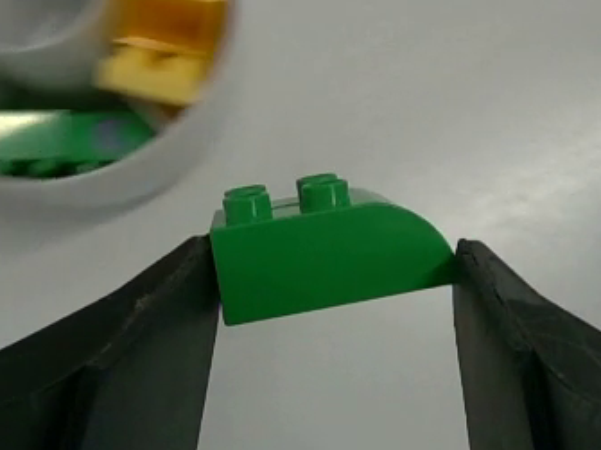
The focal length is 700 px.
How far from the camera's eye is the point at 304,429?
0.35 meters

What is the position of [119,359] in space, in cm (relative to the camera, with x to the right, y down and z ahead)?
(-2.3, 1.7, 9.4)

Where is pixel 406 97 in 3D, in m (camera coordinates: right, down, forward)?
(0.056, -0.067, 0.365)

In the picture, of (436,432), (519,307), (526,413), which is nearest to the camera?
(526,413)

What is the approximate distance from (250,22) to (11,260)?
169 mm

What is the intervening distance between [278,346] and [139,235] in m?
0.09

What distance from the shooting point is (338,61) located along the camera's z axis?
0.37 m

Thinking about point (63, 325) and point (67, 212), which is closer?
point (63, 325)

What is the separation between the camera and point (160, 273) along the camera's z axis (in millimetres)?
126

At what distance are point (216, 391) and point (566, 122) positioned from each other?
22.7 cm

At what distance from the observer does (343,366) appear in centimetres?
35.0

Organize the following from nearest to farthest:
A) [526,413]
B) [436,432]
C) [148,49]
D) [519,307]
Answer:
[526,413] < [519,307] < [148,49] < [436,432]

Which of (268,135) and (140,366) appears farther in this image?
(268,135)

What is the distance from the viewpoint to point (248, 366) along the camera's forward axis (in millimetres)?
350

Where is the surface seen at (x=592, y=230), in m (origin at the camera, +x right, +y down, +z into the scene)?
(0.153, 0.003, 0.357)

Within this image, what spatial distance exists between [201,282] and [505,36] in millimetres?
289

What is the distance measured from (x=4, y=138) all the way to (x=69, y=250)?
93 mm

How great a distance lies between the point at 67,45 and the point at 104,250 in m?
0.13

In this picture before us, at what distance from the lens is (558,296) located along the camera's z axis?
353 mm

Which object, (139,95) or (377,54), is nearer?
(139,95)

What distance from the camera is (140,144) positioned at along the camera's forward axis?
271mm

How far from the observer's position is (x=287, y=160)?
0.36m

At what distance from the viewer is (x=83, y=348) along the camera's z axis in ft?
0.30
